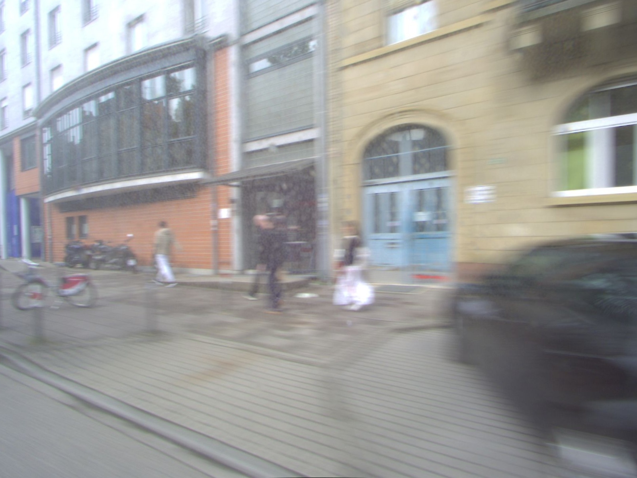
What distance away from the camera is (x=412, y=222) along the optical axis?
935cm

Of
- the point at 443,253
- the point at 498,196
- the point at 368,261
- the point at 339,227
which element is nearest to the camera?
the point at 368,261

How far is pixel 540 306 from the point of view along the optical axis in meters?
2.65

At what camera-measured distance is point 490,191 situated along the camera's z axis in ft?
26.4

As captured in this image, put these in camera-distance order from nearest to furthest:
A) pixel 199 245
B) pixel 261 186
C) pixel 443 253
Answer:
pixel 443 253 → pixel 261 186 → pixel 199 245

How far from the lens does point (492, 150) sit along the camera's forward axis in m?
7.67

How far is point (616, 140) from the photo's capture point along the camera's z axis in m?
11.3

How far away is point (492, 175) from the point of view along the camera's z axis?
7.67m

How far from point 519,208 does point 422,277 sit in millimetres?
2647

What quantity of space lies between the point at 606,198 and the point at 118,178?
14.9 m

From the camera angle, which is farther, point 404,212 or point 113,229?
point 113,229

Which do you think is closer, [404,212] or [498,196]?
[498,196]

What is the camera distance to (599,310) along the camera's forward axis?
250 centimetres

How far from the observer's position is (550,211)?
23.4ft

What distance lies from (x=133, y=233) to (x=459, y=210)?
12888 millimetres

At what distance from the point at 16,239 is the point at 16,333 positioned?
2400 cm

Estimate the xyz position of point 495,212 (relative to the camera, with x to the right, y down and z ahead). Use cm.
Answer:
(345, -50, 764)

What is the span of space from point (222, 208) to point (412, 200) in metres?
6.36

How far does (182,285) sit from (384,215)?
579cm

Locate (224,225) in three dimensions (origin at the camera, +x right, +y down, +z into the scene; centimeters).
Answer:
(-305, -42, 1273)

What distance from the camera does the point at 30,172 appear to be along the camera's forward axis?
71.8 ft

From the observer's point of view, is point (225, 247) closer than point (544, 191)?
No

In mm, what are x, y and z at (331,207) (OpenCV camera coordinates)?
(345, -786, 10312)
